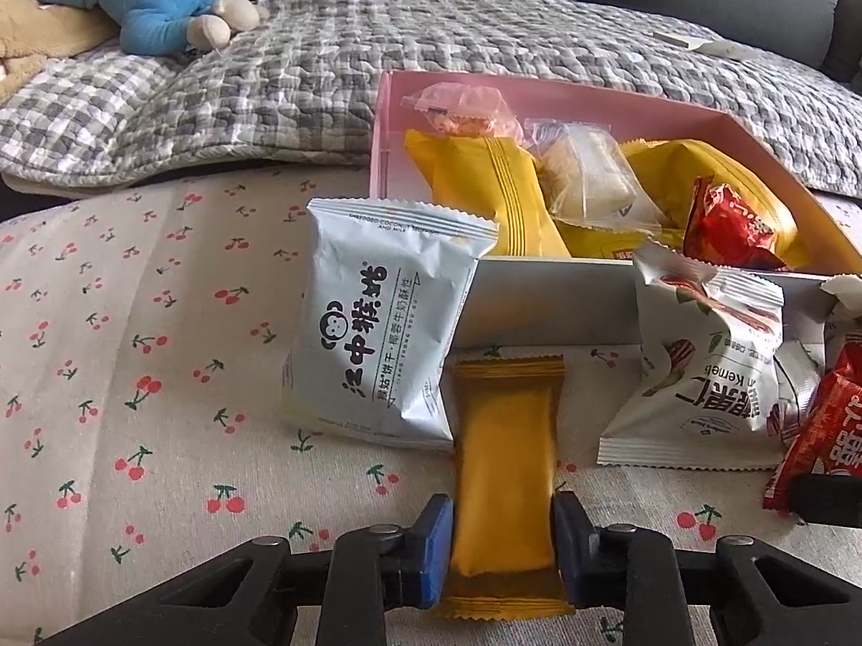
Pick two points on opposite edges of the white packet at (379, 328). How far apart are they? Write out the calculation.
Actual span ≈ 7.9 cm
Opposite edges: (356, 438), (406, 201)
Span in the image = √((406 - 356)² + (438 - 201)²) = 242 px
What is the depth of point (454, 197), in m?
0.217
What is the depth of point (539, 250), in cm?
20.6
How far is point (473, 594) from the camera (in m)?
0.133
